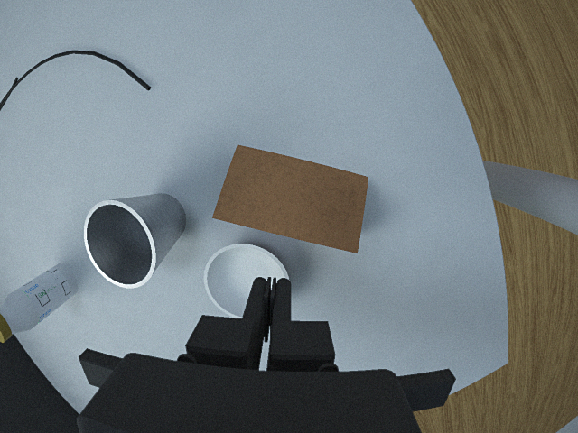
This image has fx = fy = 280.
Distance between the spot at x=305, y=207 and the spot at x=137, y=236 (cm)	15.2 centimeters
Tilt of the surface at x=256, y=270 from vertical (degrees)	90 degrees
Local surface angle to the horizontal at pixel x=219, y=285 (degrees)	51 degrees
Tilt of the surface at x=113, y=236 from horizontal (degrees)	82 degrees
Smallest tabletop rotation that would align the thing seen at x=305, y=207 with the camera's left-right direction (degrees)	13 degrees
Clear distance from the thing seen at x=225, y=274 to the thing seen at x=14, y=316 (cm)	19.3 centimeters
